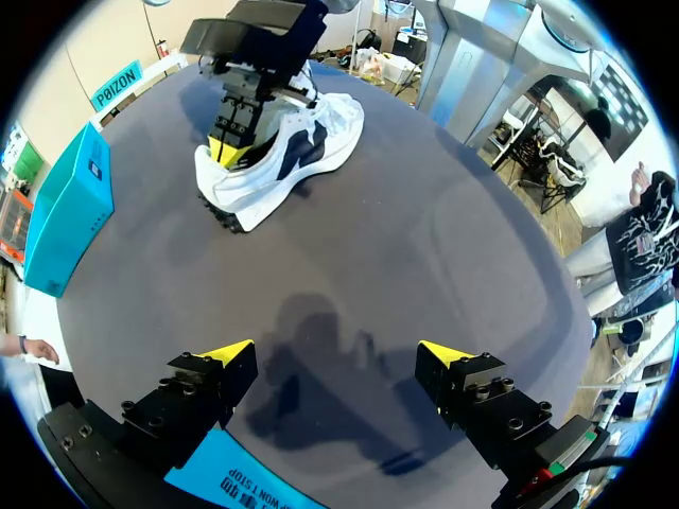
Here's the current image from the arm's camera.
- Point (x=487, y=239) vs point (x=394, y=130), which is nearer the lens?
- Point (x=487, y=239).
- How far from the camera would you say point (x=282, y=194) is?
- Around 28.1 centimetres.
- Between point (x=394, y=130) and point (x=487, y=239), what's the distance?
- Around 25.9 centimetres.
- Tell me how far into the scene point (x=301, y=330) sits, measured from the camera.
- Around 24.6 centimetres.
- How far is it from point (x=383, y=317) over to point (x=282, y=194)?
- Around 20.2 centimetres.
